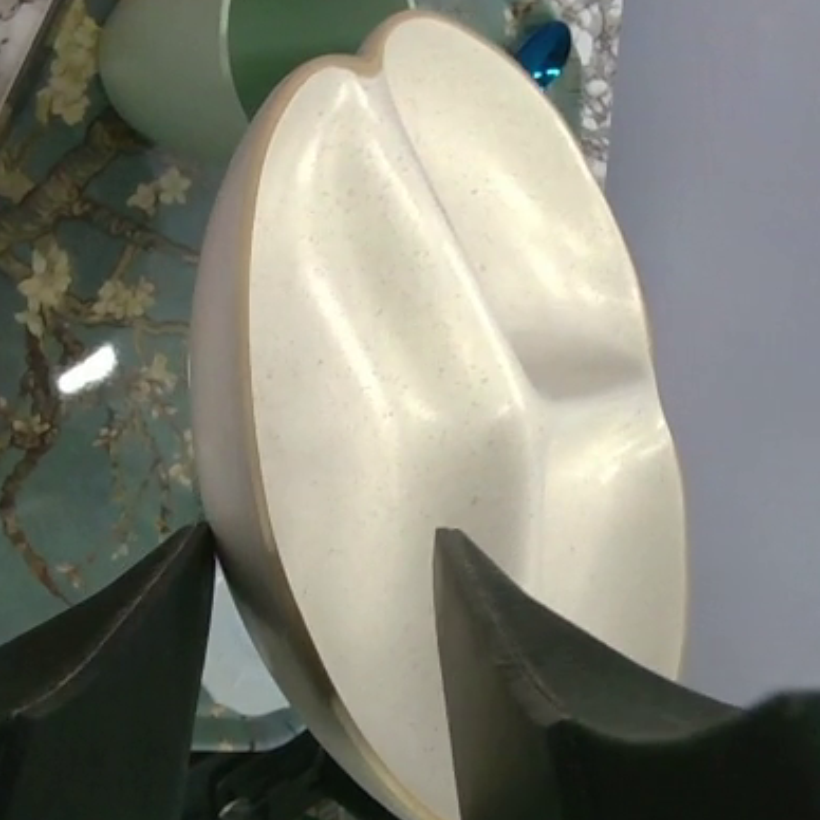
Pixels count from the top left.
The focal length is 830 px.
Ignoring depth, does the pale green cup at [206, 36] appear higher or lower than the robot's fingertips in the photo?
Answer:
Higher.
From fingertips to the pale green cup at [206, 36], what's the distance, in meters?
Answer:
0.159 m.
